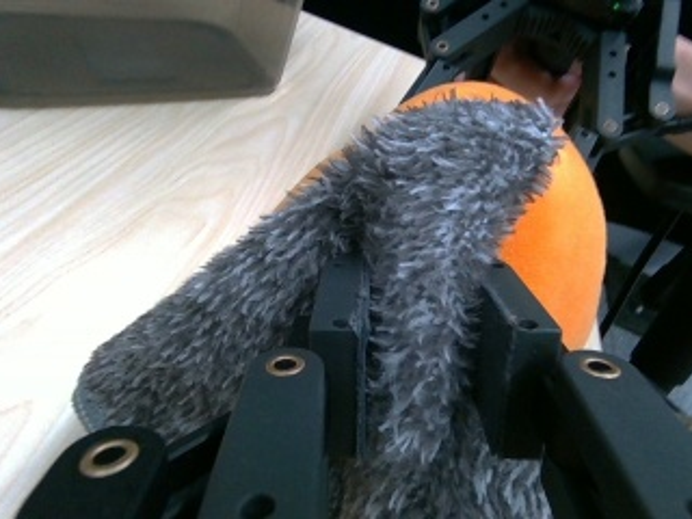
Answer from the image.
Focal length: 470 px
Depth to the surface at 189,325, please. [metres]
0.100 m

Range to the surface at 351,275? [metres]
0.092 m

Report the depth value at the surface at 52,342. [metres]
0.186 m

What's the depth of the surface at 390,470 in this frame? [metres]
0.078 m

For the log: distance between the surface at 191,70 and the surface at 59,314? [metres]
0.185 m

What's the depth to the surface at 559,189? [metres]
0.123 m

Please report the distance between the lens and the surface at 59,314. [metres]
0.195 m

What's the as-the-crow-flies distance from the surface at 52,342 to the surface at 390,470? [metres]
0.162 m

